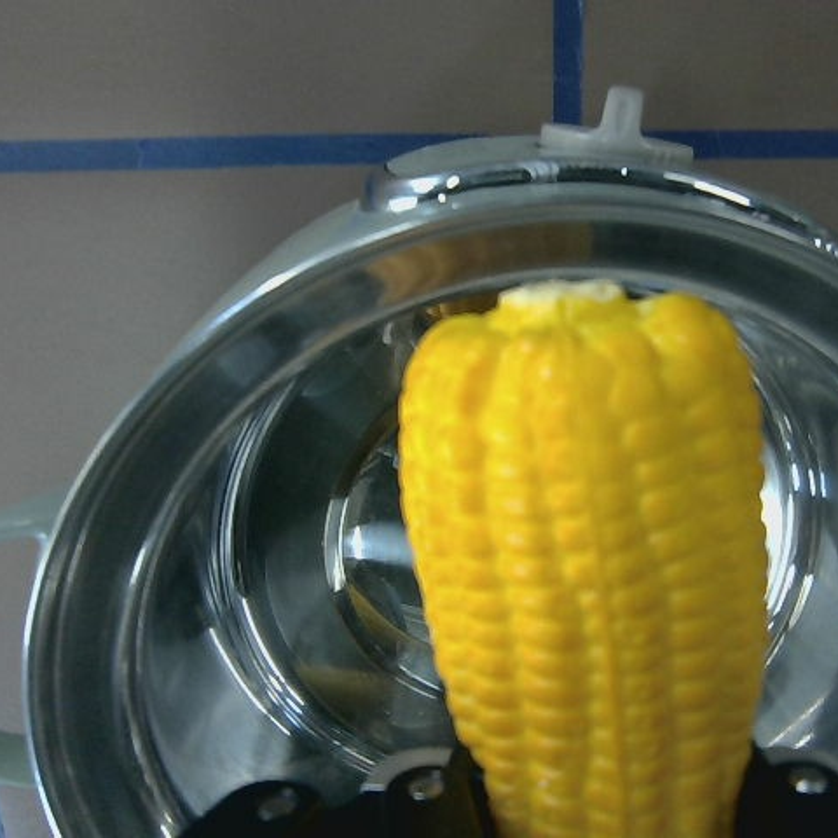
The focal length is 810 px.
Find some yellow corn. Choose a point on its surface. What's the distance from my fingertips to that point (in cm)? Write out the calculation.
Where the fingertips would meet: at (590, 711), depth ≈ 16.0 cm
Yellow corn: at (580, 419), depth ≈ 9.8 cm
Ahead = object depth - fingertip depth = 9.8 - 16.0 = -6.2 cm
Right of the fingertips ≈ -0.6 cm
Down from the fingertips ≈ -5.8 cm
Total distance = sqrt(ahead^2 + right^2 + down^2) = sqrt((-6.2)^2 + (-0.6)^2 + (-5.8)^2) = 8.5 cm
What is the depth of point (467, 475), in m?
0.100
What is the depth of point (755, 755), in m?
0.120
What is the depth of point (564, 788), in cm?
10.6
